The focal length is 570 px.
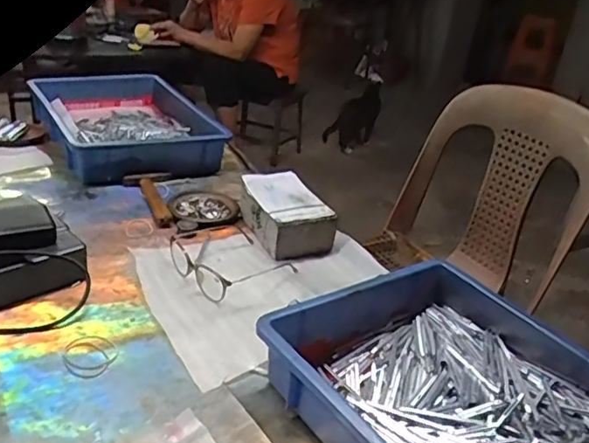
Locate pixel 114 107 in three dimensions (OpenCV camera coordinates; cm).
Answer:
(-38.0, -24.0, 121.8)

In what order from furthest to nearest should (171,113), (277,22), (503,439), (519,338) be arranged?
(277,22), (171,113), (519,338), (503,439)

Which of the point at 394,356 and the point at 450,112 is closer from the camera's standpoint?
the point at 394,356

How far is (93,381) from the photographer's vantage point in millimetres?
580

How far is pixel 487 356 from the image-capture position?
2.058 ft

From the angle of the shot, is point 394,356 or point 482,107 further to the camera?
point 482,107

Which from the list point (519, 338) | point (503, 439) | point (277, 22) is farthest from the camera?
point (277, 22)

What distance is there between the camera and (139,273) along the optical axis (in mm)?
729

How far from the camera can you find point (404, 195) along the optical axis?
1120 millimetres

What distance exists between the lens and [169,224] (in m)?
0.86

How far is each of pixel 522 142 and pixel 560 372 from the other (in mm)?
514

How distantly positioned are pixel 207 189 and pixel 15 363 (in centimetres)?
46.1

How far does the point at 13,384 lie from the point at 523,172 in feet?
2.79

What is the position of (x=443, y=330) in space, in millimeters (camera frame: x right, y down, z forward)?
(174, 128, 671)

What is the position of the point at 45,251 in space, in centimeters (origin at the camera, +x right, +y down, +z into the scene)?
(-29.7, 3.5, 68.6)

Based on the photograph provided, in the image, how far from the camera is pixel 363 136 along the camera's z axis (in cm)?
259.7

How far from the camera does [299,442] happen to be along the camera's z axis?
548 mm

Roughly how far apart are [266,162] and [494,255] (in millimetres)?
1349

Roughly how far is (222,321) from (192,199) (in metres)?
0.30

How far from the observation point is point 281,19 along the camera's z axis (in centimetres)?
191.9

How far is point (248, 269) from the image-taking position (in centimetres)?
77.0

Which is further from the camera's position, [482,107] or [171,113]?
[171,113]

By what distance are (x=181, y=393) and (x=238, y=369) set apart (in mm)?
65
